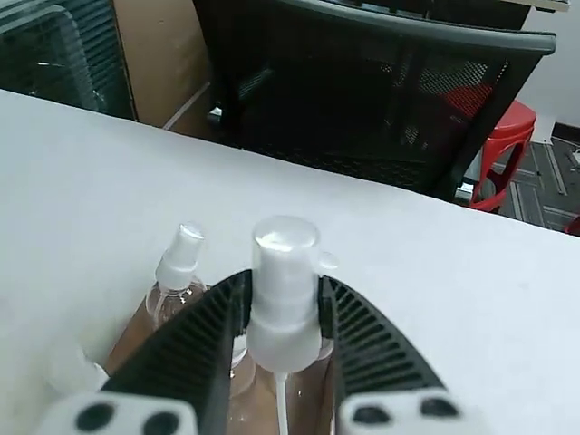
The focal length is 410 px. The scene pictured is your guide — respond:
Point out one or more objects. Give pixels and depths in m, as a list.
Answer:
- bottle [258,399]: 0.308 m

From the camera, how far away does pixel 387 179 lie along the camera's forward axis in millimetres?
700

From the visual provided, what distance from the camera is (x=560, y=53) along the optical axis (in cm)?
165.1

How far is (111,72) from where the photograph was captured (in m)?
1.10

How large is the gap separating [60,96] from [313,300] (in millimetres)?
1191

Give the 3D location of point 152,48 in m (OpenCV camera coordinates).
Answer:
(-0.404, -0.468, 1.133)

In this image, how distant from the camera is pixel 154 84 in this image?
46.65 inches

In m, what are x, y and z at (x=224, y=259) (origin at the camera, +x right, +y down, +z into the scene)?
(-0.076, 0.042, 0.414)

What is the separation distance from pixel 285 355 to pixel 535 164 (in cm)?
189.9

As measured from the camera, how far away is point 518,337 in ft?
1.26

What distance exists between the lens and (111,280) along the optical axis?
0.38 m

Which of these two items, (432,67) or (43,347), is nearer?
(43,347)

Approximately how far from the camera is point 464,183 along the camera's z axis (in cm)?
71.5

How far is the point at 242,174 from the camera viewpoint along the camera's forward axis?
1.674 feet

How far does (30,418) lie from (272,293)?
0.28 metres

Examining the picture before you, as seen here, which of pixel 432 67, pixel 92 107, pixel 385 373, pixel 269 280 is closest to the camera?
pixel 385 373

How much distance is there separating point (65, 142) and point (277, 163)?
268mm

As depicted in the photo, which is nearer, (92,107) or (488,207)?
(92,107)
